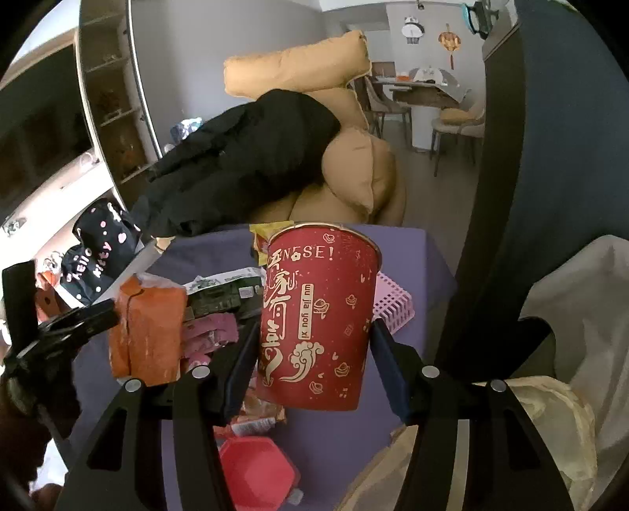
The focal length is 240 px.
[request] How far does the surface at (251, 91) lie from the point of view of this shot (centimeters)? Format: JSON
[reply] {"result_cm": 82.6}
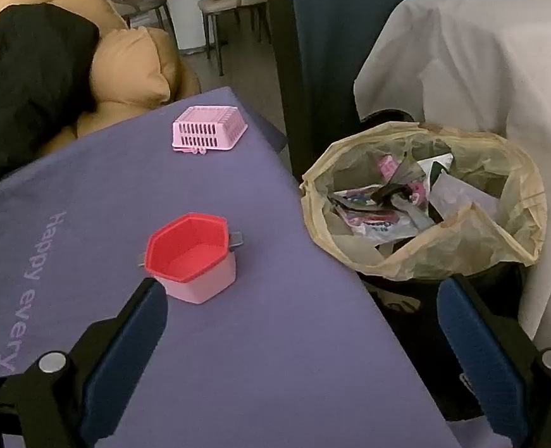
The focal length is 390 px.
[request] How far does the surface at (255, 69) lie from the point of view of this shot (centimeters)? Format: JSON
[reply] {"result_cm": 222.0}
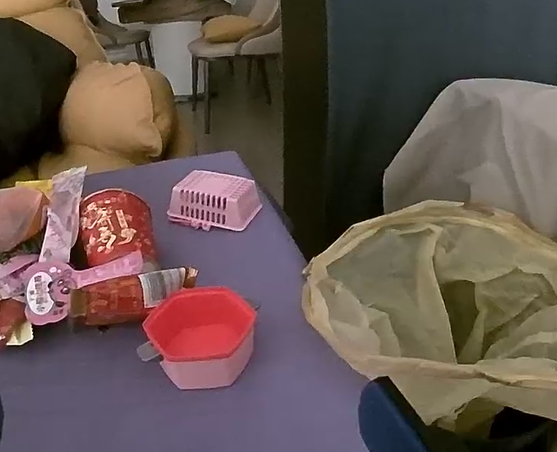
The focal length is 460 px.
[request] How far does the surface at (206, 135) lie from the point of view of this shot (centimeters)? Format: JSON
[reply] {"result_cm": 230.4}
